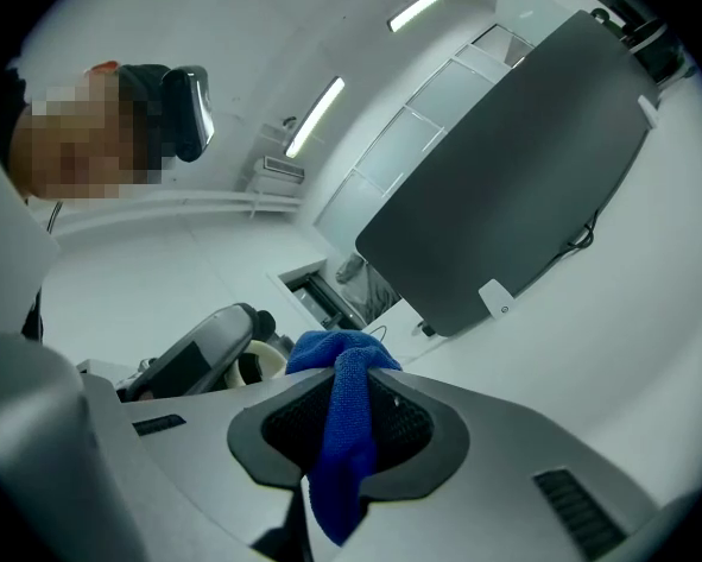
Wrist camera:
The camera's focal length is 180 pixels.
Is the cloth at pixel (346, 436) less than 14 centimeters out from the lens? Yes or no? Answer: yes
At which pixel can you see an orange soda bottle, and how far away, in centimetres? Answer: not in frame
